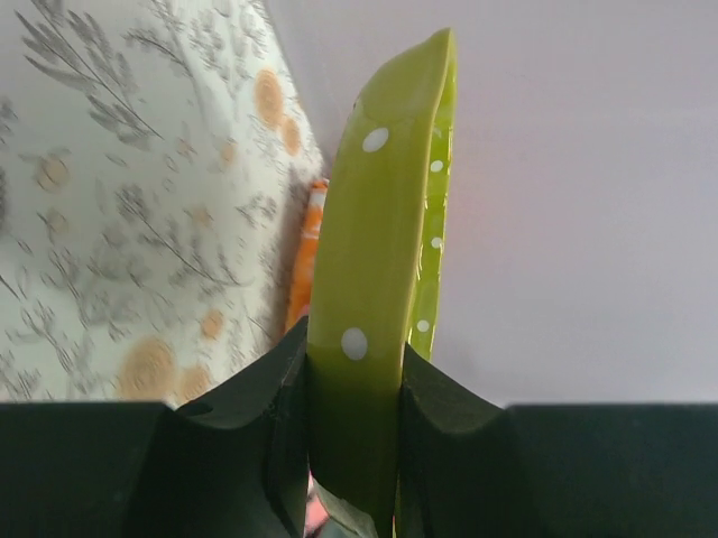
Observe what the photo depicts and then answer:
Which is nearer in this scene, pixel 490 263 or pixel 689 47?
pixel 689 47

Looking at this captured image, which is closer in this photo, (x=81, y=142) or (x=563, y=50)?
(x=81, y=142)

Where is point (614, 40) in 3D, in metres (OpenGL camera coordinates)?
(0.182, 0.160, -0.299)

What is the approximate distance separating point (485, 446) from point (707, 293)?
2.082ft

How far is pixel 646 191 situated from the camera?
407mm

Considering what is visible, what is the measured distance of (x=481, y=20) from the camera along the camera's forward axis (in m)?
0.306

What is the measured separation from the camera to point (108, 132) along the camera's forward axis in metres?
0.188

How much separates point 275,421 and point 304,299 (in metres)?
0.265

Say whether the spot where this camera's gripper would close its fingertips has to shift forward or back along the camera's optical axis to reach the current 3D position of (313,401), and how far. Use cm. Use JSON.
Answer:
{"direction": "back", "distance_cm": 4.5}

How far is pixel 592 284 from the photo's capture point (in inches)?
21.94

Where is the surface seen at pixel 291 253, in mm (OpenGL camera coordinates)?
(-48, 16, -359)

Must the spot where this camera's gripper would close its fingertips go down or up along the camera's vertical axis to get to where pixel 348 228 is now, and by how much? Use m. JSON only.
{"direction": "up", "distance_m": 0.028}

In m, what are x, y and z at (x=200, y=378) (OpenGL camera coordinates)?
(-0.089, -0.063, -0.262)

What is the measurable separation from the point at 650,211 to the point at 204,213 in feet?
1.369

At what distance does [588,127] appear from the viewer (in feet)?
1.186

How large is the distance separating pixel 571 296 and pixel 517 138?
0.297 meters

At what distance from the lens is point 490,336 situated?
0.758m

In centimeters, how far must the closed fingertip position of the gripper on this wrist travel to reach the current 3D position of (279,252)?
20.3

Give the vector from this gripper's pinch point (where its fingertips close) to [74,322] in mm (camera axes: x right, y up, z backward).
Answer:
(-113, -2, -31)

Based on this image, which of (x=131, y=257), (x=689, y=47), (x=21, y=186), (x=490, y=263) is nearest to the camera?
(x=21, y=186)

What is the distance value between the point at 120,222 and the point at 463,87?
0.282 meters

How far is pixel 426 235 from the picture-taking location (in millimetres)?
253

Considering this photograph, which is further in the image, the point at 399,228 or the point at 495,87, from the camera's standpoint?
the point at 495,87

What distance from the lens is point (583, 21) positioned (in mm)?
293

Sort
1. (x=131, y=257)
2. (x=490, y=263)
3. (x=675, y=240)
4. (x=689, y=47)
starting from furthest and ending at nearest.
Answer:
(x=490, y=263) → (x=675, y=240) → (x=689, y=47) → (x=131, y=257)

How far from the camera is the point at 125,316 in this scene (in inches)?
8.07

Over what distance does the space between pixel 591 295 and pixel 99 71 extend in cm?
59.3
